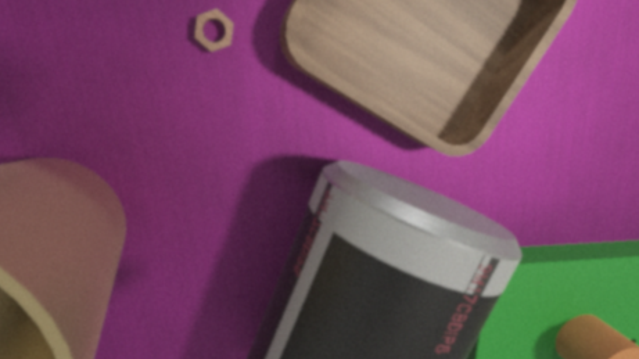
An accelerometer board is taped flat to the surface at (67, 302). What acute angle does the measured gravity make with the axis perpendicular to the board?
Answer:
83°
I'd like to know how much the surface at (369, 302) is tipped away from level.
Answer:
30°
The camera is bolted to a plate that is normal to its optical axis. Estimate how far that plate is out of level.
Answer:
19°
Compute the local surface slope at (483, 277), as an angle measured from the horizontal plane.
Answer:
14°
